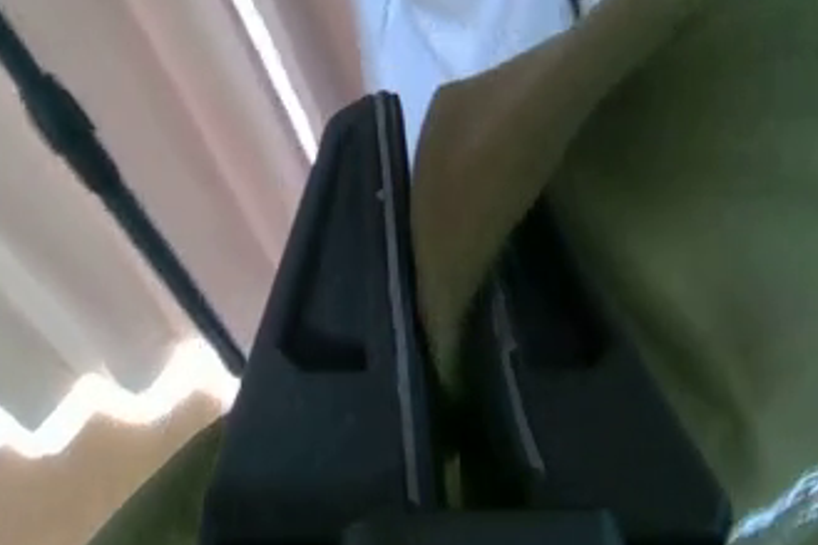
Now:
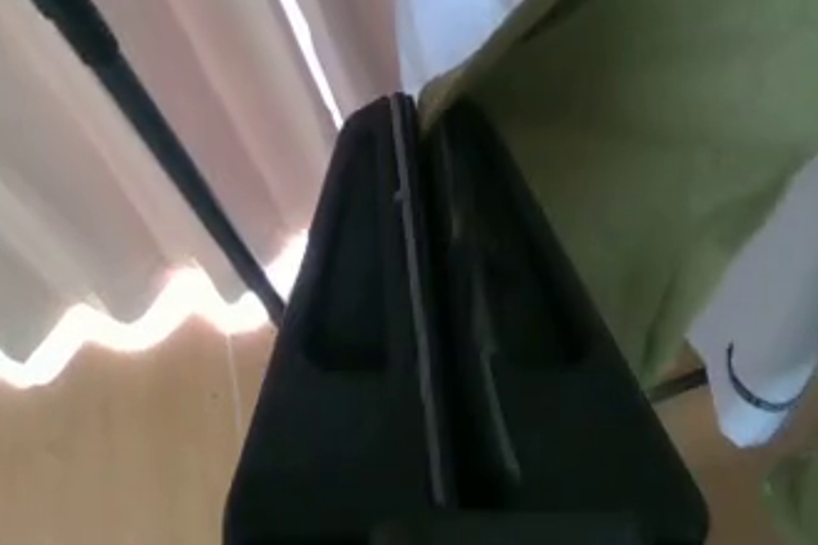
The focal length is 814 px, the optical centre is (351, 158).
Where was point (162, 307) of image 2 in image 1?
[169, 379]
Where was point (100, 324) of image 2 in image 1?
[109, 395]
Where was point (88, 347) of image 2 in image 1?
[97, 418]
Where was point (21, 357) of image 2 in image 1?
[32, 426]
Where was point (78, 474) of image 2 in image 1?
out of view
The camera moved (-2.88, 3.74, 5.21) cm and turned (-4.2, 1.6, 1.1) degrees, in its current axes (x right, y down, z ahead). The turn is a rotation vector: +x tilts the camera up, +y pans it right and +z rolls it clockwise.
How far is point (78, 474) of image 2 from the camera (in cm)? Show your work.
Match in image 1: out of view, so can't triangulate
Depth by eye: about 120.4 cm
